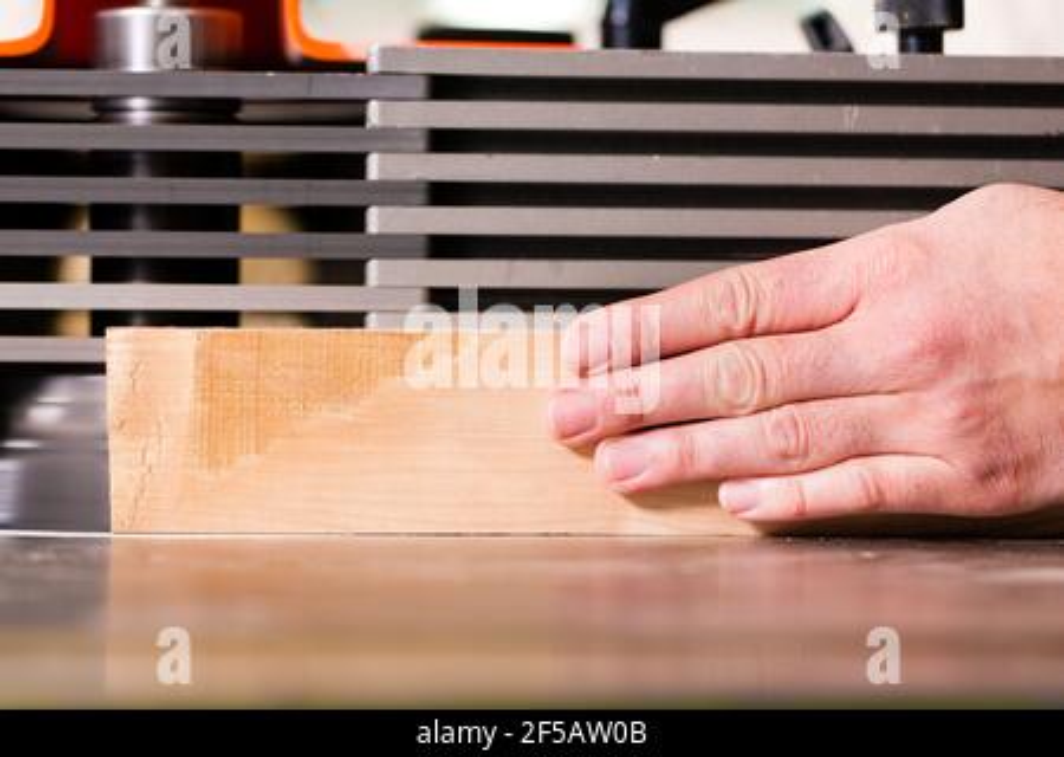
Query: how wide is the wooden plank at (358, 438), more than 7 cm?
Result: no
